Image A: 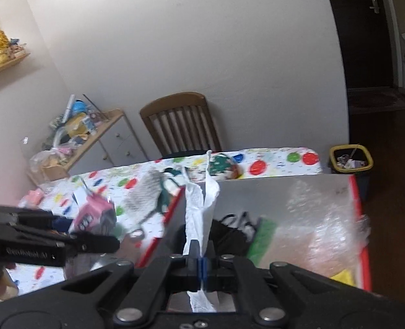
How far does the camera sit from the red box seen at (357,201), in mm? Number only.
257

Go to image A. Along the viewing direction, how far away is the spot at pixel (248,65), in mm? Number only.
1130

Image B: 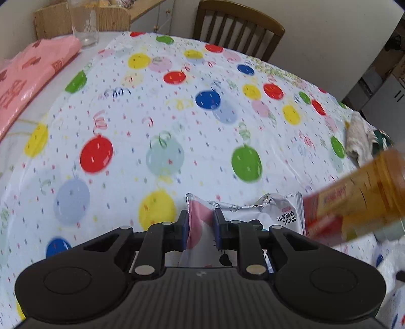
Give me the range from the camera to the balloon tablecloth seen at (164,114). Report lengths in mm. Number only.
244

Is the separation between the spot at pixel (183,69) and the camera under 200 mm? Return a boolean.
False

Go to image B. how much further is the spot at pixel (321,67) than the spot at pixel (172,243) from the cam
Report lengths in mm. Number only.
829

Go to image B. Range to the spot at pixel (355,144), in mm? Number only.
290

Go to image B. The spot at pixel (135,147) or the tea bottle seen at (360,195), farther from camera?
spot at pixel (135,147)

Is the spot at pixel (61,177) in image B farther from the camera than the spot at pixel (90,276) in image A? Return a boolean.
True

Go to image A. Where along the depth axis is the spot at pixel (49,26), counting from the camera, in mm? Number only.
1146

